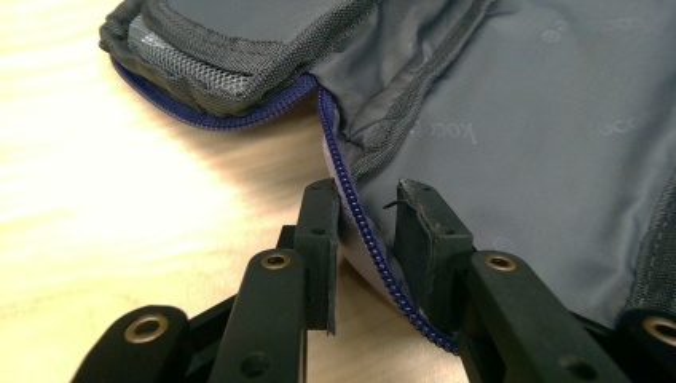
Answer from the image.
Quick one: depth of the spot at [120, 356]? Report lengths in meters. Around 0.052 meters.
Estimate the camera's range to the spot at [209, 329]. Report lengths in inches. Around 2.6 inches.
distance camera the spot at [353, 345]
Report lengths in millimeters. Around 110 millimeters.
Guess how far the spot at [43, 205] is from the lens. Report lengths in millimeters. Around 123 millimeters.
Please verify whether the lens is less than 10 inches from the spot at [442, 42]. Yes.
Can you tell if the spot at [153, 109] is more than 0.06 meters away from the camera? Yes.
